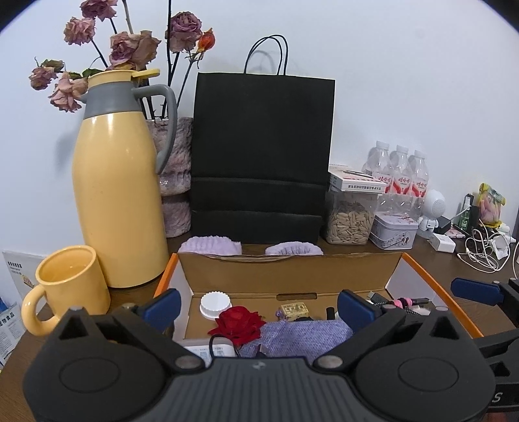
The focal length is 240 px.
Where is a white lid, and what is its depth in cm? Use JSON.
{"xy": [215, 304], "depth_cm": 28.8}
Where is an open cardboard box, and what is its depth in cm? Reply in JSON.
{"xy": [285, 276], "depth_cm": 31.6}
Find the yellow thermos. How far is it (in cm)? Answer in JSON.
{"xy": [117, 188], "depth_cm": 26.6}
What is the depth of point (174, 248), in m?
0.43
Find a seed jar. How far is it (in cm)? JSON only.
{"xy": [350, 217], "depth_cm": 46.1}
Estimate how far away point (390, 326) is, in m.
0.07
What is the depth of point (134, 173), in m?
0.28
